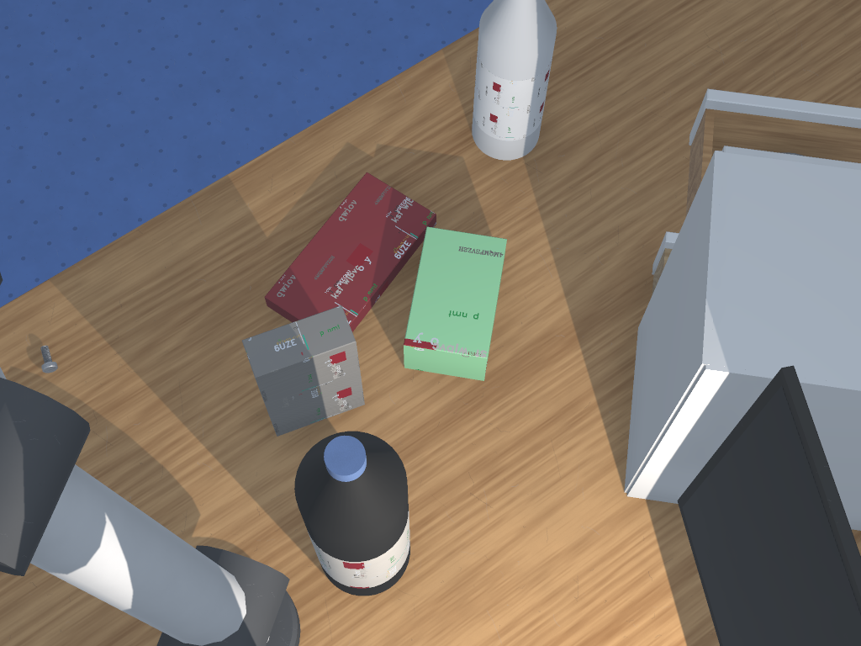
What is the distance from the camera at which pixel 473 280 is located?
3.807 ft

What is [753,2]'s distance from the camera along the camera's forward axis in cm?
137.9

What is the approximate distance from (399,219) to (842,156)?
0.45 metres

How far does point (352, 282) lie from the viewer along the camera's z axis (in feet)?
3.94

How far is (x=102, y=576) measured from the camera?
2.539ft

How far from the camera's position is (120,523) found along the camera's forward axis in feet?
2.52

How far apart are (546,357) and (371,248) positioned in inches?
8.47

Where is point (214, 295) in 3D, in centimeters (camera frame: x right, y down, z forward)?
(-22.7, -2.9, 122.2)

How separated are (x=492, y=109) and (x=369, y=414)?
1.119ft

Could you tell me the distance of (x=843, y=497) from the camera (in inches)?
40.95

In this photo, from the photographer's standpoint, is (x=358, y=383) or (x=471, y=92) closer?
(x=358, y=383)

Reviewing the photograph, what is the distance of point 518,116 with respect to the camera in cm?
121.1

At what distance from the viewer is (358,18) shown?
225.6 centimetres

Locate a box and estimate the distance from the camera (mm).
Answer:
(353, 254), 1214 mm

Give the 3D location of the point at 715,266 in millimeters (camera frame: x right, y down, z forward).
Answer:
(209, -42, 853)

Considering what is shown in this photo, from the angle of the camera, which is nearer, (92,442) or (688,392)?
(688,392)

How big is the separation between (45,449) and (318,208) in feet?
2.08

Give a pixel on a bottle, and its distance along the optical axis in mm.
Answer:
(356, 510), 865 mm

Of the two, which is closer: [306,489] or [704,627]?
[306,489]
